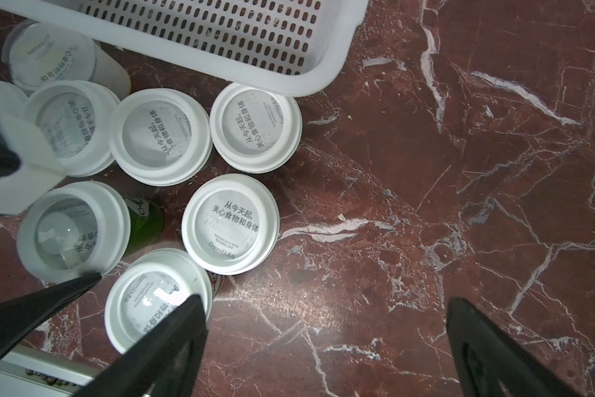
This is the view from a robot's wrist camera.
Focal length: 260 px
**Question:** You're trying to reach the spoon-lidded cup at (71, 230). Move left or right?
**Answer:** Left.

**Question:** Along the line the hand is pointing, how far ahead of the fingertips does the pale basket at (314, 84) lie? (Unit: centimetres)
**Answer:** 11.5 centimeters.

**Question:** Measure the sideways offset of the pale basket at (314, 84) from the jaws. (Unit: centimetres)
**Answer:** Left 0.9 centimeters.

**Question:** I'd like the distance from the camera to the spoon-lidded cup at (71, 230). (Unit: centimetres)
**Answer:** 19.7 centimeters.

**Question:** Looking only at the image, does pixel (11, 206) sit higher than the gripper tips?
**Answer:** Yes.

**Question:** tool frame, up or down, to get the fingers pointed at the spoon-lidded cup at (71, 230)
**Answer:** Down.

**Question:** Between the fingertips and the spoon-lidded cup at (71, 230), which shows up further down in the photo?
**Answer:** The fingertips.

